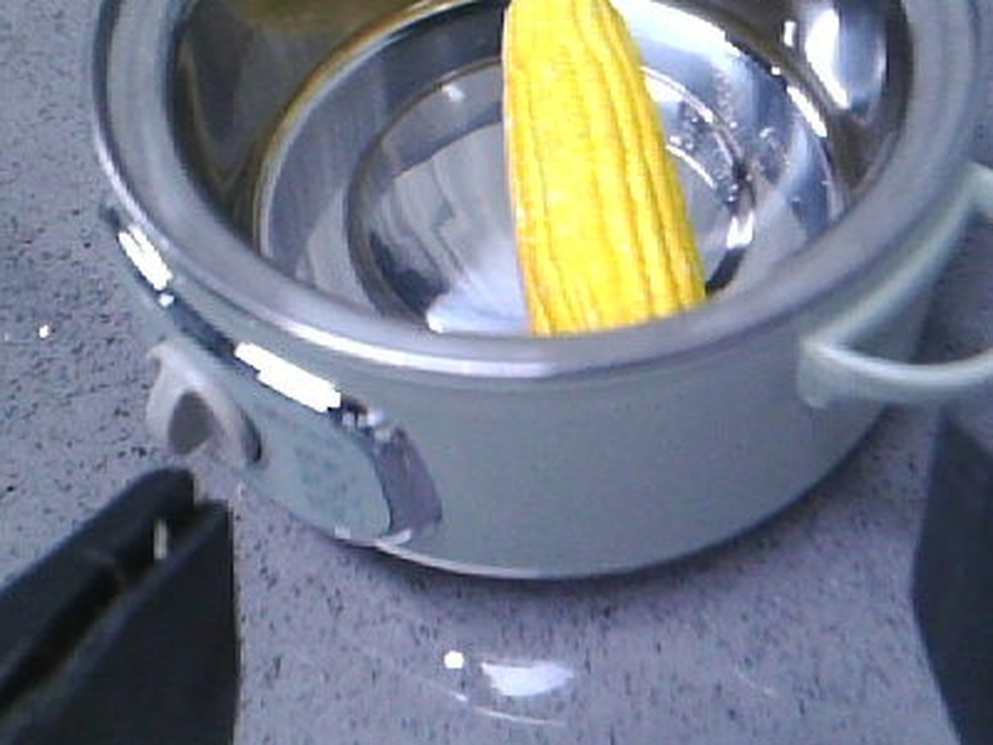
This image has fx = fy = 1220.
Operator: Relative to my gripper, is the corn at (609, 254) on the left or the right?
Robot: right
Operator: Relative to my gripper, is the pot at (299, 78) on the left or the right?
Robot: left
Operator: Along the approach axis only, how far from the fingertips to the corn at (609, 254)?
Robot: ~203mm
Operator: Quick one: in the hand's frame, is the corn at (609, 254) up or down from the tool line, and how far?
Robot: down 54mm
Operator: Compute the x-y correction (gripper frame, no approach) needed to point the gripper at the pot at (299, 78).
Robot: left 86mm; down 30mm
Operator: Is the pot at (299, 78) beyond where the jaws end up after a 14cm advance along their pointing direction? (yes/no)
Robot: yes
